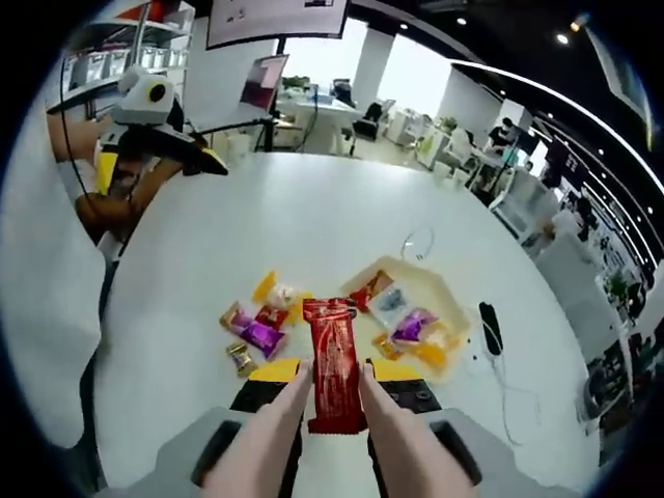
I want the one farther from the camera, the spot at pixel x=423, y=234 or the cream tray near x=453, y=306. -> The spot at pixel x=423, y=234.
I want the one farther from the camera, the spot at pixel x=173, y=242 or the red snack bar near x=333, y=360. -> The spot at pixel x=173, y=242.
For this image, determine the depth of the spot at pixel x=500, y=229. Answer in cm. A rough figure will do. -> Around 68cm.
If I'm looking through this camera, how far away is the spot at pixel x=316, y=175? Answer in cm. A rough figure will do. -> Around 58cm.
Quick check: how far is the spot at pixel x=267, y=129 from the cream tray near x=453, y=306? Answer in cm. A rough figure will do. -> Around 89cm.
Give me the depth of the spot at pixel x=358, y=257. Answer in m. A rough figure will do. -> Around 0.39m.
